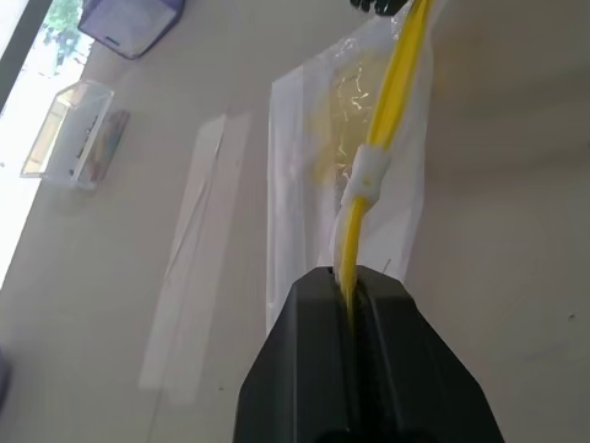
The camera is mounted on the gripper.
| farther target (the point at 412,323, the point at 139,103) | The point at 139,103 |
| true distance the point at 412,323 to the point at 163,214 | 27.8 cm |
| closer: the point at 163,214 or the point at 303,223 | The point at 303,223 |
